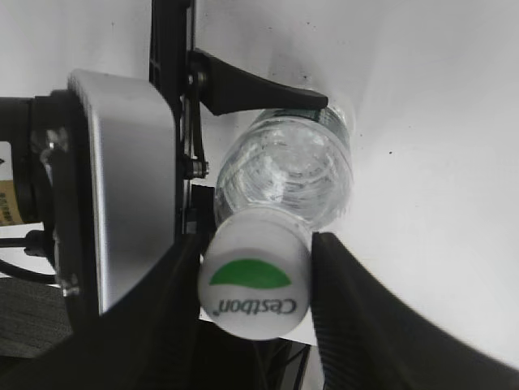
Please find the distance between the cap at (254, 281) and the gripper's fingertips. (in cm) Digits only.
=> 1.7
